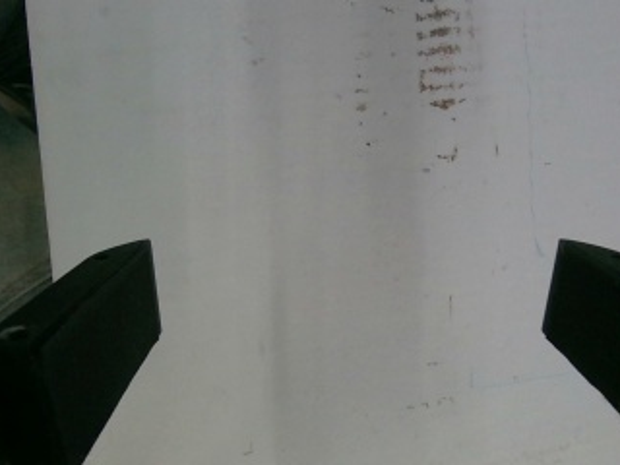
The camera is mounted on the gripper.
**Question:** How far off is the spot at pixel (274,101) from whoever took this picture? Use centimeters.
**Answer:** Approx. 25.1 cm

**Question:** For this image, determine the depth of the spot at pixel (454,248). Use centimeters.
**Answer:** Approx. 27.5 cm

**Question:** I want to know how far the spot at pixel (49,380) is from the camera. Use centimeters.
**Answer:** Approx. 6.0 cm

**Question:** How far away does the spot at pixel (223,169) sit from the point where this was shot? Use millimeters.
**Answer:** Approx. 249 mm

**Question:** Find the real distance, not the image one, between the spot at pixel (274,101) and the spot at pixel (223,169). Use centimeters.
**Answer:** Approx. 5.0 cm

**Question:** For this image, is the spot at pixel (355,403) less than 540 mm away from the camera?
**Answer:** Yes

